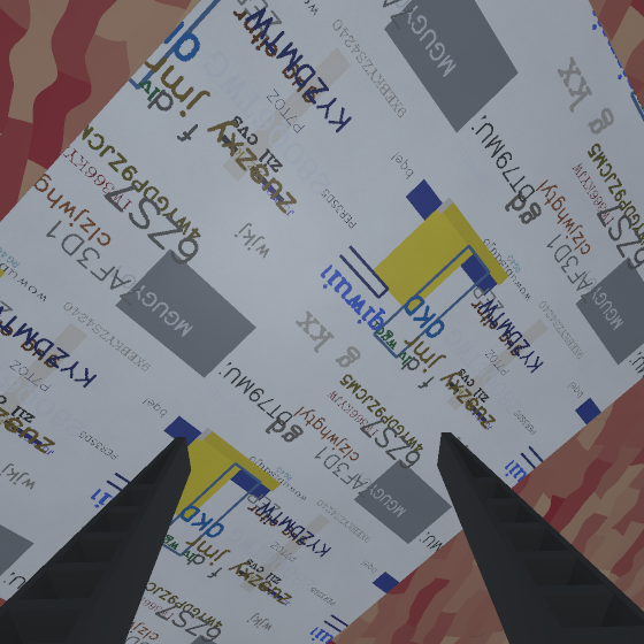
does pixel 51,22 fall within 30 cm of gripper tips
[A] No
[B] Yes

[B] Yes

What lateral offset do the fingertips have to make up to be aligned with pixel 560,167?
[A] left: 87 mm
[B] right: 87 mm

[B] right: 87 mm

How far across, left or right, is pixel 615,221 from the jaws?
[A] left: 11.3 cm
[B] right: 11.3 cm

[B] right: 11.3 cm

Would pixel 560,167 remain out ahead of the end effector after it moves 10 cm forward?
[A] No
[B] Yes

[A] No

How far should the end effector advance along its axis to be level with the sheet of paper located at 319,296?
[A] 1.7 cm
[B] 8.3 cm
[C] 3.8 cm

[C] 3.8 cm

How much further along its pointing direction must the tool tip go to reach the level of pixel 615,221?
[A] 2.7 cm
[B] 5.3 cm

[B] 5.3 cm

